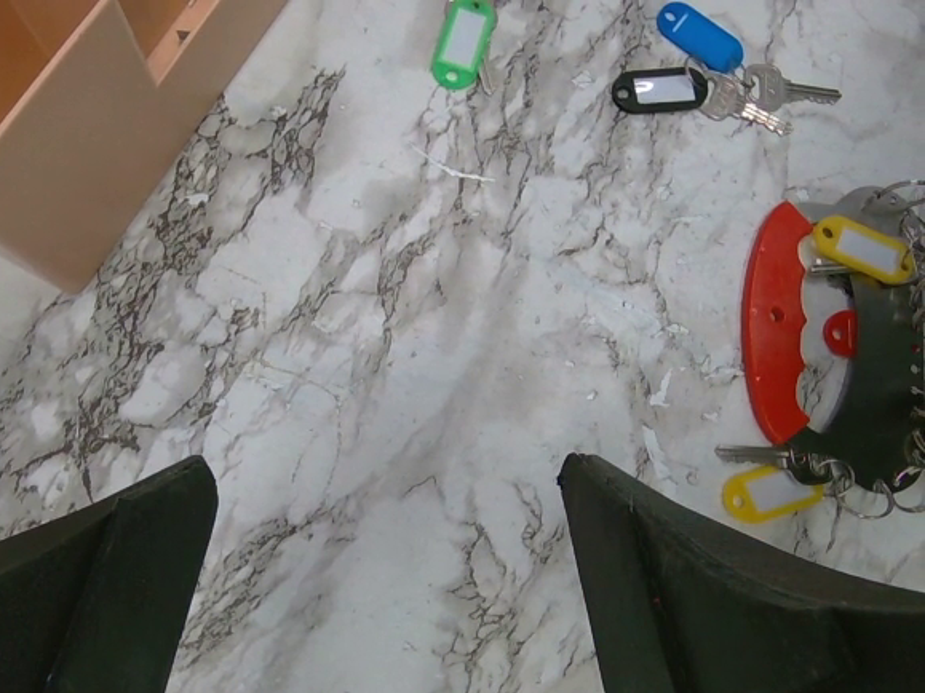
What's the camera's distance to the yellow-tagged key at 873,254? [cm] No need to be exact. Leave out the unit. 30
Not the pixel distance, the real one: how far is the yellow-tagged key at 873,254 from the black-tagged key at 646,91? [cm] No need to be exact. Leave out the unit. 13
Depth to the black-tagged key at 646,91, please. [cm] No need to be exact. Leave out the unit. 30
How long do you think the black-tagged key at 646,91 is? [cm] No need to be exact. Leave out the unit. 5
